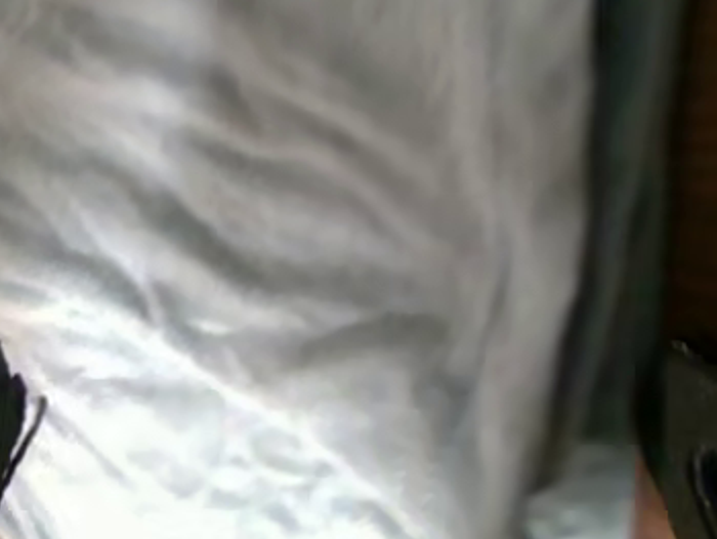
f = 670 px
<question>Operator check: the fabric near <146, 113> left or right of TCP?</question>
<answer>Left</answer>
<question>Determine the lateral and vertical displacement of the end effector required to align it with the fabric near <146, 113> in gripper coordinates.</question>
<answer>Left by 4.6 cm, up by 2.8 cm</answer>
